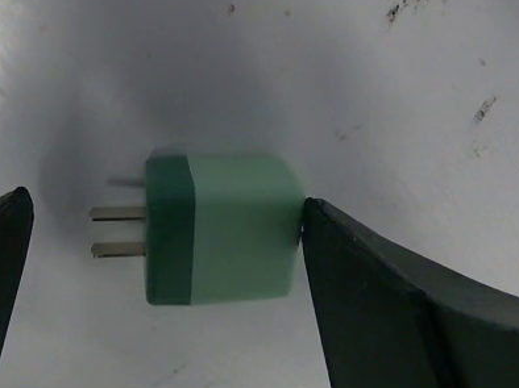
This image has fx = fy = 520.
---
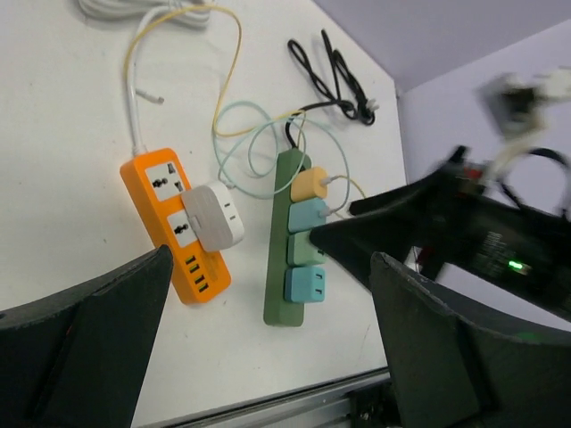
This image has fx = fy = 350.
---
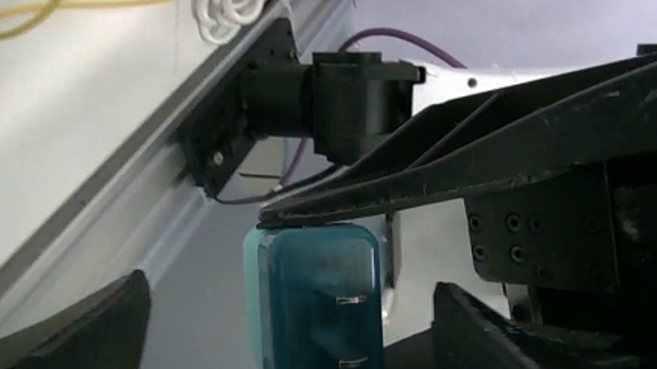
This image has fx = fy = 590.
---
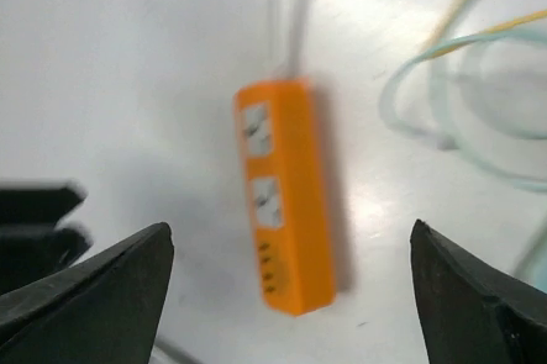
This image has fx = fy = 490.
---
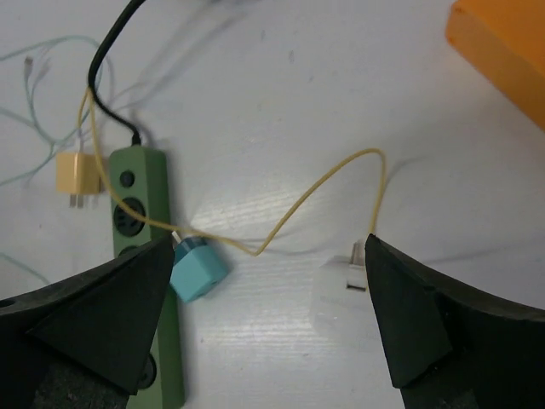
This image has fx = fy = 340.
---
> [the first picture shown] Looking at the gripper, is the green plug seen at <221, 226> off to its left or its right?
My answer: right.
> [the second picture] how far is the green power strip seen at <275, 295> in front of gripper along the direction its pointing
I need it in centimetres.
12.1 cm from the fingertips.
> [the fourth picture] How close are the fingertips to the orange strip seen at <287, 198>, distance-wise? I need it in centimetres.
It measures 16.8 cm.
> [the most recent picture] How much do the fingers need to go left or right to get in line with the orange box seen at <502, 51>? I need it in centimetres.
Probably 13.8 cm right.
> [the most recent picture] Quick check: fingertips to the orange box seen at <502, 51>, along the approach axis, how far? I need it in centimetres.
The orange box seen at <502, 51>: 11.7 cm.
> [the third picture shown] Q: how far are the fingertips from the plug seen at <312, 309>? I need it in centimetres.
I'd put it at 1.9 cm.
